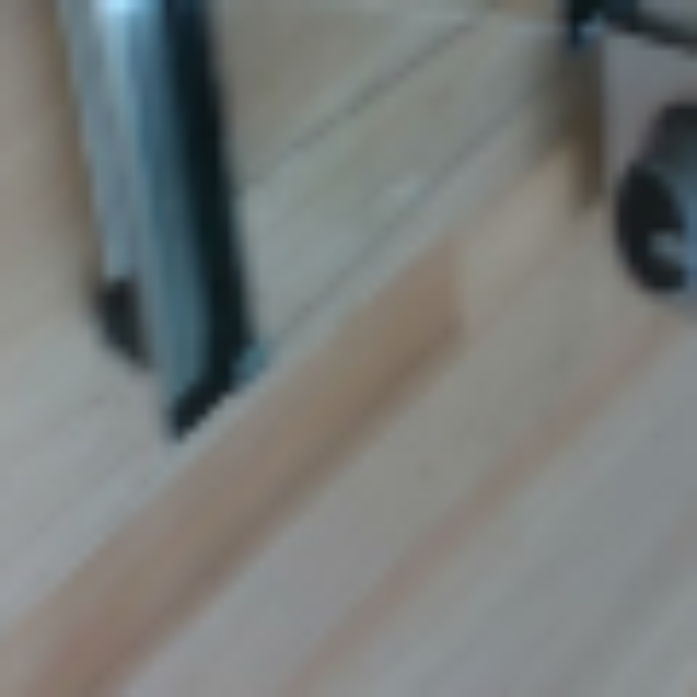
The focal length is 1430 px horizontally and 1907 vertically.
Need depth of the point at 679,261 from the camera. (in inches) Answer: ~16.8 inches.
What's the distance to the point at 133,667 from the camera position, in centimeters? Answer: ~40.3 centimeters.
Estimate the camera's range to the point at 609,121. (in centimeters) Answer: ~46.1 centimeters.
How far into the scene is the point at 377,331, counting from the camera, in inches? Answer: ~17.4 inches.
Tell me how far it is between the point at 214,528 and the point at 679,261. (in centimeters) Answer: ~14.8 centimeters.
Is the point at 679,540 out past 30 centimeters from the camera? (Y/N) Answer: Y.
